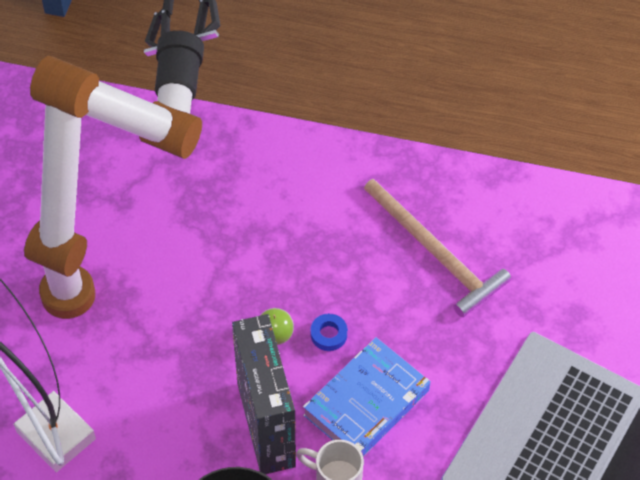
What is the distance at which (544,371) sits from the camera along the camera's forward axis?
2.435 metres

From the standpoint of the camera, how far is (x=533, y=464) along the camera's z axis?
2.346 meters

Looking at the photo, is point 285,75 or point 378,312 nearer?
point 378,312

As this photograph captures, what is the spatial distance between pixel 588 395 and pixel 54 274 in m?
0.886

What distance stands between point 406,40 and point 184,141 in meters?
1.426

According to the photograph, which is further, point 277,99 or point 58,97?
point 277,99

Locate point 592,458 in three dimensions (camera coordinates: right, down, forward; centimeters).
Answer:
(43.1, 34.5, 235.2)

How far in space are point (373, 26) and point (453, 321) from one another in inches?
52.40

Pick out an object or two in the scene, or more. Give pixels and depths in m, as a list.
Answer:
- mug (335, 461): 2.355 m
- box (265, 394): 2.191 m

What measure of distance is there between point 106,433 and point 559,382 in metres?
0.737

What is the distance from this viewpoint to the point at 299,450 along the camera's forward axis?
230.5 centimetres

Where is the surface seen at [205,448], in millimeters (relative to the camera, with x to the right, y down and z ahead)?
(-182, 332, 2369)

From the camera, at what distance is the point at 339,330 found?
8.085ft

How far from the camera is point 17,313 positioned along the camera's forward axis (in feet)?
8.198

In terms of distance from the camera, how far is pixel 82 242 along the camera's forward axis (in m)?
2.379

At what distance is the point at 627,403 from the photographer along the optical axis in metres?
2.403

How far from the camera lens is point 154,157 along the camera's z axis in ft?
8.769

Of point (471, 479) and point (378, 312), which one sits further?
point (378, 312)
